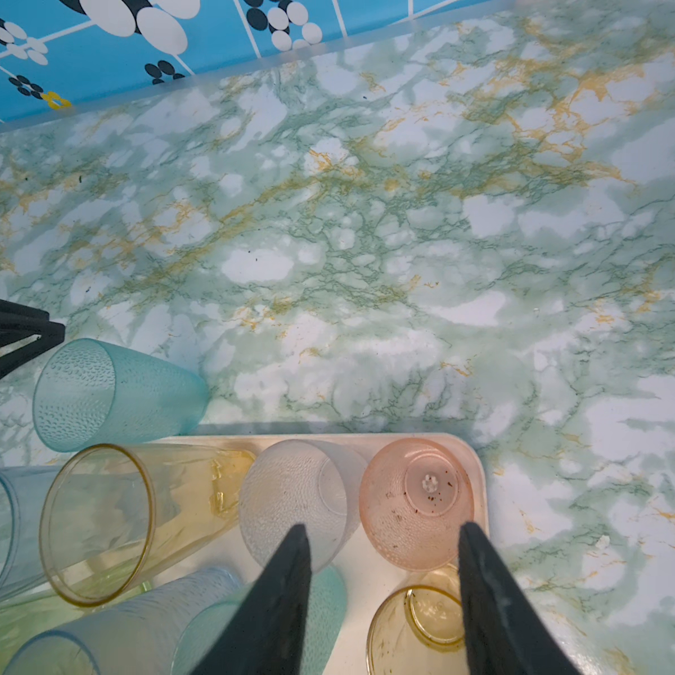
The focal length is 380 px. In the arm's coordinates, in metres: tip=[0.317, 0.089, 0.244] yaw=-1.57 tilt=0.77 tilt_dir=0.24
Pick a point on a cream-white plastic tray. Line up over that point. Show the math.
Cream-white plastic tray: at (372, 577)
Going straight down, the gripper lands at: (443, 472)
Offset right in the picture: about -0.062 m
Offset up in the picture: about -0.077 m
Picture right, in the arm's axes = (cos(yaw), sin(yaw)) = (cos(-1.57), sin(-1.57)) = (0.001, -1.000)
Picture up, in the arm's axes = (-sin(yaw), cos(yaw)) = (1.000, 0.001)
Move = offset right * picture right + offset up * picture up = -0.062 * (0.001, -1.000) + (-0.077) * (1.000, 0.001) = (-0.077, 0.062) m
Target = tip + move = (0.317, 0.089) + (-0.077, 0.062) = (0.240, 0.151) m
Distance to move = sqrt((-0.077)^2 + 0.062^2) = 0.099 m
Lined up to begin with (within 0.02 m)? 0.099 >= 0.02, so no
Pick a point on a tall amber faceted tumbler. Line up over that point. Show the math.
Tall amber faceted tumbler: at (106, 495)
Going straight down, the gripper lands at: (443, 472)
Offset right in the picture: about -0.222 m
Offset up in the picture: about -0.008 m
Picture right, in the arm's axes = (cos(yaw), sin(yaw)) = (cos(-1.57), sin(-1.57)) = (0.001, -1.000)
Picture up, in the arm's axes = (-sin(yaw), cos(yaw)) = (1.000, 0.001)
Move = offset right * picture right + offset up * picture up = -0.222 * (0.001, -1.000) + (-0.008) * (1.000, 0.001) = (-0.008, 0.222) m
Target = tip + move = (0.317, 0.089) + (-0.008, 0.222) = (0.309, 0.311) m
Distance to move = sqrt((-0.008)^2 + 0.222^2) = 0.222 m
Lined up to begin with (within 0.02 m)? 0.222 >= 0.02, so no
